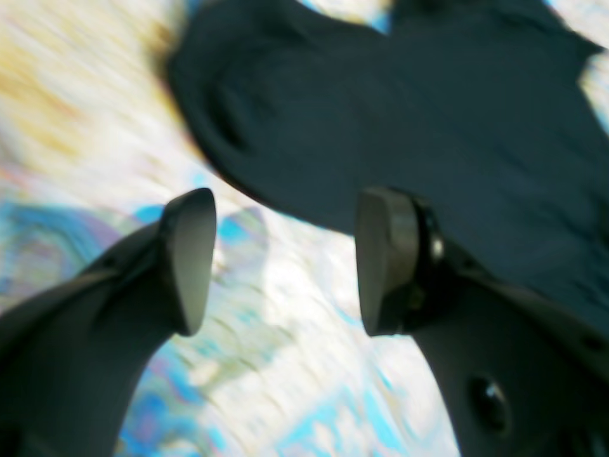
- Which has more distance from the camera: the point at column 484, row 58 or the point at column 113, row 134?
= point at column 484, row 58
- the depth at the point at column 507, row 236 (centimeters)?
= 26.6
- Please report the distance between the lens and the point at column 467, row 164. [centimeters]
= 25.6
